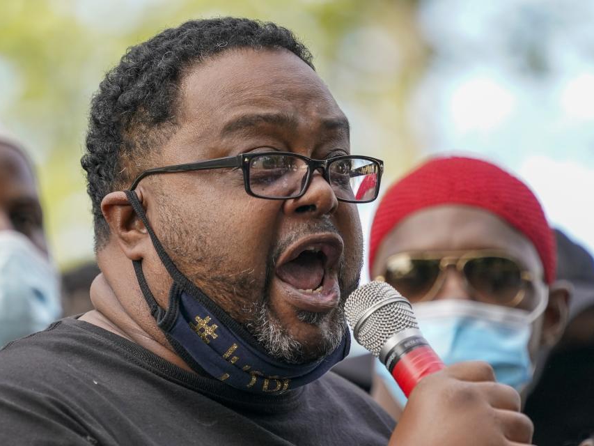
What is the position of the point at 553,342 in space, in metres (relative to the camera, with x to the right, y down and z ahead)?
(1.34, 0.62, 10.34)

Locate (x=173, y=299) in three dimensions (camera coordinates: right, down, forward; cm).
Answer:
(-36, 22, 575)

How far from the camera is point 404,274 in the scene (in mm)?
9637

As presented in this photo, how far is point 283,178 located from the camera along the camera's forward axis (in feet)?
19.4

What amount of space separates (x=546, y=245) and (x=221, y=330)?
14.8ft

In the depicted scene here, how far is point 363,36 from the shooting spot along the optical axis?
29.7 meters

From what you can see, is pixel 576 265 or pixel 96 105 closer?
pixel 96 105

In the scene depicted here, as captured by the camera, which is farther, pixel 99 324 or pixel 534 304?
pixel 534 304

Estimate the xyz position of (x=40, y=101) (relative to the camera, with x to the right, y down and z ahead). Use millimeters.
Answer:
(-3795, -1795, 29322)

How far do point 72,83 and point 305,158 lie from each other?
23572 millimetres

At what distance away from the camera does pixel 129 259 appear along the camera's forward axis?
20.0 feet

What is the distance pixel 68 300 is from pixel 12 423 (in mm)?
8079

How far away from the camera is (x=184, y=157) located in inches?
235

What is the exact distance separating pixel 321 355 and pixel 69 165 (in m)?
23.4

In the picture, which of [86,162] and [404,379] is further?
[86,162]

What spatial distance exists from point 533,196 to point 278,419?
167 inches

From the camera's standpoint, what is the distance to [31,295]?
9868 millimetres

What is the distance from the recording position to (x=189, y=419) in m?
5.60

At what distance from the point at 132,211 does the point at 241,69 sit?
0.56 metres

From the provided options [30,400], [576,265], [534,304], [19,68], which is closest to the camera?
[30,400]

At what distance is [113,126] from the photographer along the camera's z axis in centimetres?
639

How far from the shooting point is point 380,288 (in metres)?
5.94

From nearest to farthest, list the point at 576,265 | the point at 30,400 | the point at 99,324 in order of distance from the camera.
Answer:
the point at 30,400, the point at 99,324, the point at 576,265
